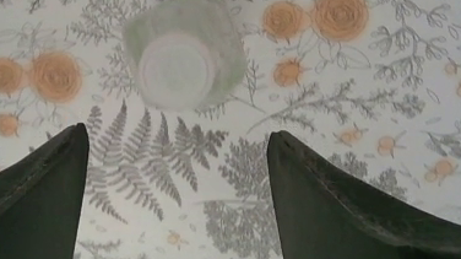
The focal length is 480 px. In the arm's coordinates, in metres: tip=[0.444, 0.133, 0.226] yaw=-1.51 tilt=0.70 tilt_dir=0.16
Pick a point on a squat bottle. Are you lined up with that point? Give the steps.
Squat bottle: at (183, 53)
Spot straight below the gripper: (189, 98)
Offset right in the picture ≈ -0.003 m
Offset up in the picture ≈ 0.019 m
Picture right, in the arm's axes = (cos(yaw), sin(yaw)) = (cos(-1.51), sin(-1.51)) = (0.061, -0.998)
Picture up, in the arm's axes = (-sin(yaw), cos(yaw)) = (0.998, 0.061)
Move = offset right * picture right + offset up * picture up = -0.003 * (0.061, -0.998) + 0.019 * (0.998, 0.061) = (0.019, 0.004) m
Goal = tip + move = (0.444, 0.133) + (0.019, 0.004) = (0.463, 0.137) m
Distance to move = sqrt(0.019^2 + 0.004^2) = 0.019 m
Lined up (within 0.02 m)? 0.019 < 0.02, so yes
